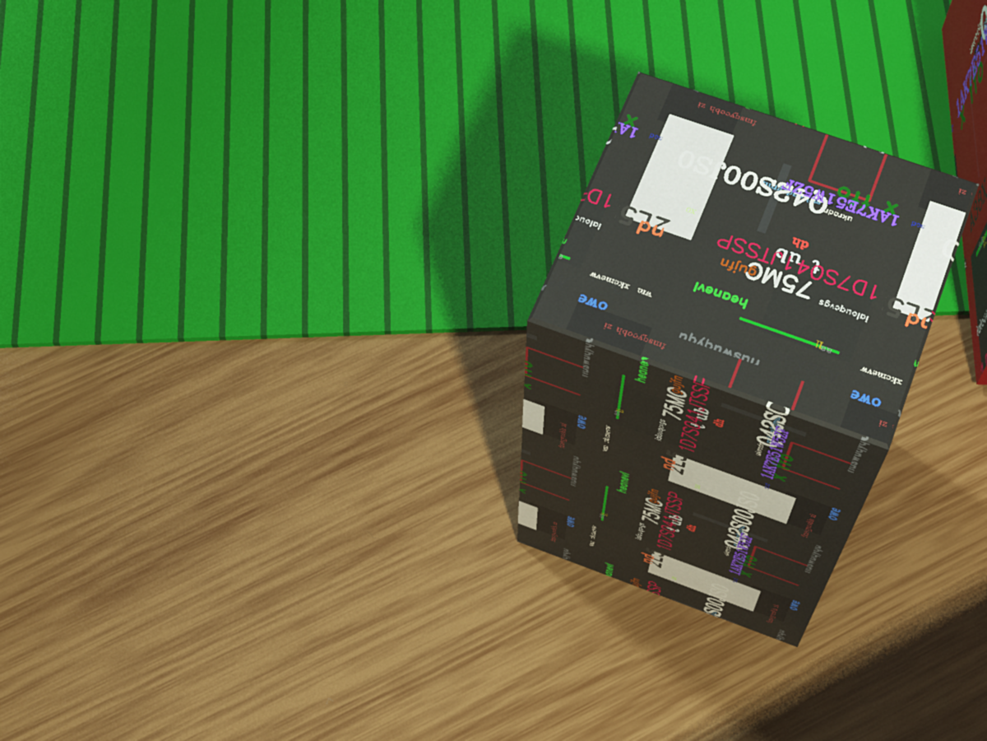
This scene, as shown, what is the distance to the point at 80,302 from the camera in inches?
21.43

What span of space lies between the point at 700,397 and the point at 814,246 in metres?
0.042

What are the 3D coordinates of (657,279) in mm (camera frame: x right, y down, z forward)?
(35, -19, 405)

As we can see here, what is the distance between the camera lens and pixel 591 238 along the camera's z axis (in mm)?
410

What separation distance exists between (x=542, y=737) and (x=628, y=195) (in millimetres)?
154

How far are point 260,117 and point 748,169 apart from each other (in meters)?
0.202

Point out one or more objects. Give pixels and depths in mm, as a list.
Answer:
- box (728,352): 397 mm

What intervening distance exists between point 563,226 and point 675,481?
135 mm

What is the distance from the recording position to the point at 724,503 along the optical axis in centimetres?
44.2

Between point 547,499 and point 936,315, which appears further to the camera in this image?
point 936,315

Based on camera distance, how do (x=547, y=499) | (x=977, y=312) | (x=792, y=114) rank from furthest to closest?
(x=792, y=114)
(x=977, y=312)
(x=547, y=499)

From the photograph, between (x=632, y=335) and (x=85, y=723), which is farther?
(x=85, y=723)

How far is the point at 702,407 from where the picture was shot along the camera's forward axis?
0.404 metres

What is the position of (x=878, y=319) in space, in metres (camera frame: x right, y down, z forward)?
(0.081, -0.011, 0.401)

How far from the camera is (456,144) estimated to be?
0.569m

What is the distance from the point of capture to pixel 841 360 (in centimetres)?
39.7

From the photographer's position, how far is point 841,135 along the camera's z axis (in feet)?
1.874

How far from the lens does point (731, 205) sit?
1.356 ft
